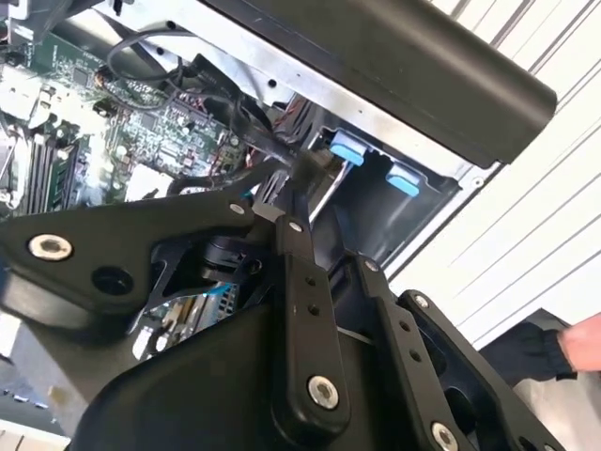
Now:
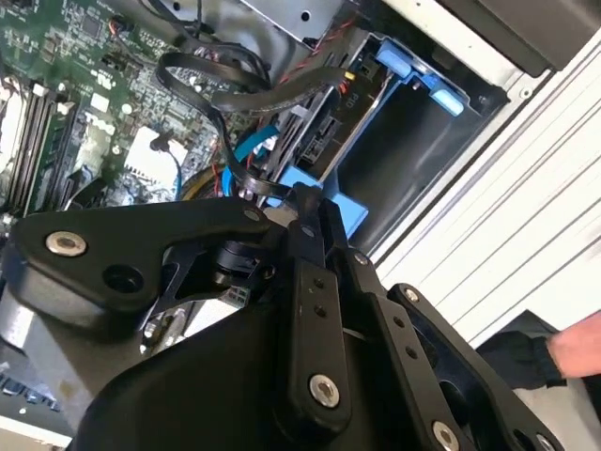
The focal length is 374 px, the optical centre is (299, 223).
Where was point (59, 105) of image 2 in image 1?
[59, 152]
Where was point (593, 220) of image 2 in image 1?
[593, 235]
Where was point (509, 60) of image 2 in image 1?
[457, 155]
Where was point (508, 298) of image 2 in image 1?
[508, 307]
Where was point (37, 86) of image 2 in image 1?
[37, 136]
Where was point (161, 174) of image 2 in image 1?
hidden
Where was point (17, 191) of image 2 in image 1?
hidden
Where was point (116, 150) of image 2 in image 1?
[117, 185]
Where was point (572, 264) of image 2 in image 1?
[573, 276]
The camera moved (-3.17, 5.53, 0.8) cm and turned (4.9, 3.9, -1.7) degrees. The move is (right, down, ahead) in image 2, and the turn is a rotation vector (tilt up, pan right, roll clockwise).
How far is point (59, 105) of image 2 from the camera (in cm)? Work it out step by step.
Match in image 1: (59, 152)
Lens distortion: small
With the camera's turn undone = (59, 152) rotated by (-4.9, -3.9, 1.7) degrees = (27, 174)
Disparity in y = 174 − 105 = 69 px
Pixels from centre = 174 − 223 = -49 px
Depth = (focal length × move down − pixels from centre × move ahead) ÷ disparity = (374 × 5.53 − (-49) × 0.8) ÷ 69 = (2068.22 − (-39.2)) ÷ 69 = 2107.42 ÷ 69 = 30.5 cm
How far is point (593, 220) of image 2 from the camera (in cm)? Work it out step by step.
Match in image 1: (593, 235)
Lens distortion: small
With the camera's turn undone = (593, 235) rotated by (-4.9, -3.9, 1.7) degrees = (555, 274)
Disparity in y = 274 − 220 = 54 px
Pixels from centre = 274 − 223 = 51 px
Depth = (focal length × move down − pixels from centre × move ahead) ÷ disparity = (374 × 5.53 − 51 × 0.8) ÷ 54 = (2068.22 − 40.8) ÷ 54 = 2027.42 ÷ 54 = 37.5 cm
